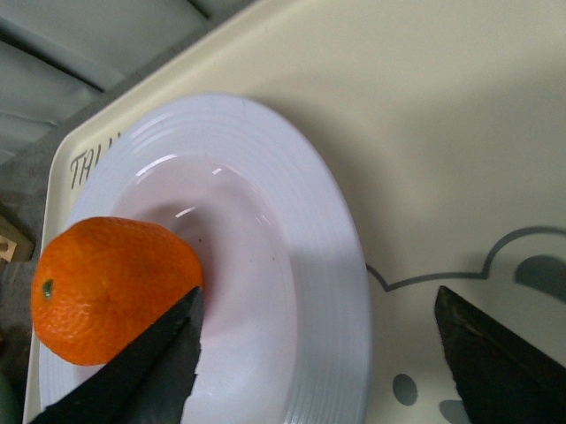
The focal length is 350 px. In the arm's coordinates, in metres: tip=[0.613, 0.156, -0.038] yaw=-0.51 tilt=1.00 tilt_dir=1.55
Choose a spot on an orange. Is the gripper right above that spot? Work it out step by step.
Orange: at (110, 274)
Where the gripper would land: (350, 301)
Gap right in the image ≈ -0.090 m
Gap up in the image ≈ 0.011 m
Image right, in the arm's axes = (cos(yaw), sin(yaw)) = (cos(-0.51), sin(-0.51)) = (0.873, -0.488)
Image up, in the arm's axes = (-sin(yaw), cos(yaw)) = (0.488, 0.873)
Move = gap right · image right + gap up · image up = -0.090 · (0.873, -0.488) + 0.011 · (0.488, 0.873) = (-0.073, 0.054) m
Target = tip + move = (0.613, 0.156) + (-0.073, 0.054) = (0.540, 0.210) m
Distance to move = √((-0.073)² + 0.054²) = 0.091 m
Lined up (within 0.02 m)? 0.091 ≥ 0.02, so no
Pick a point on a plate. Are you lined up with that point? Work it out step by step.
Plate: at (210, 167)
Where the gripper would land: (350, 301)
Gap right in the image ≈ -0.080 m
Gap up in the image ≈ 0.073 m
Image right, in the arm's axes = (cos(yaw), sin(yaw)) = (cos(-0.51), sin(-0.51)) = (0.873, -0.488)
Image up, in the arm's axes = (-sin(yaw), cos(yaw)) = (0.488, 0.873)
Move = gap right · image right + gap up · image up = -0.080 · (0.873, -0.488) + 0.073 · (0.488, 0.873) = (-0.034, 0.103) m
Target = tip + move = (0.613, 0.156) + (-0.034, 0.103) = (0.579, 0.259) m
Distance to move = √((-0.034)² + 0.103²) = 0.108 m
Lined up (within 0.02 m)? 0.108 ≥ 0.02, so no
